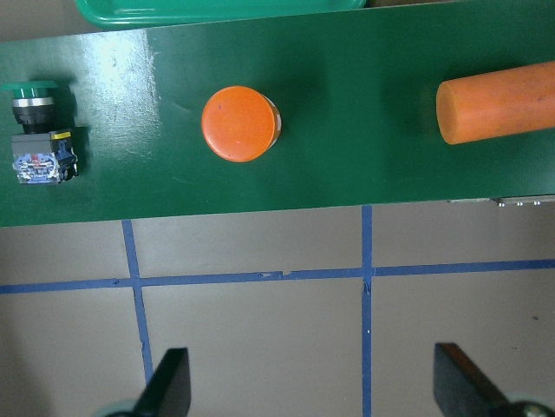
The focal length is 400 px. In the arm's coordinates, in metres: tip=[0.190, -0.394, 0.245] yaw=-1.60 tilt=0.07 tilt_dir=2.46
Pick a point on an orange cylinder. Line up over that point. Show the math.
Orange cylinder: pixel (509, 102)
Spot straight below the gripper: (302, 223)
Error right in the picture: about 0.138 m
Error up in the picture: about 0.106 m
Picture right, in the arm's axes = (cos(yaw), sin(yaw)) = (cos(-1.60), sin(-1.60)) = (-0.029, -1.000)
Picture up, in the arm's axes = (-sin(yaw), cos(yaw)) = (1.000, -0.029)
Move = error right * picture right + error up * picture up = 0.138 * (-0.029, -1.000) + 0.106 * (1.000, -0.029) = (0.102, -0.141) m
New position = tip + move = (0.190, -0.394) + (0.102, -0.141) = (0.292, -0.535) m
Distance to move = sqrt(0.102^2 + (-0.141)^2) = 0.174 m
Lined up before moving (within 0.02 m)? 0.174 >= 0.02, so no
